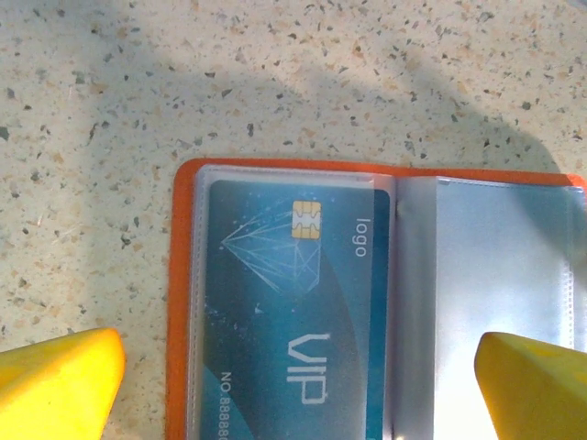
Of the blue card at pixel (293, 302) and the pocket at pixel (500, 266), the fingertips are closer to the blue card.
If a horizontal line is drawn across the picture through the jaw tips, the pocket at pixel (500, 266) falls above it.
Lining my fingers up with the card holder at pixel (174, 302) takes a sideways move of 3.8 centimeters left.
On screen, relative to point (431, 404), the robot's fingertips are higher.
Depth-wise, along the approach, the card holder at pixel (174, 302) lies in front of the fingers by 1.7 centimeters.
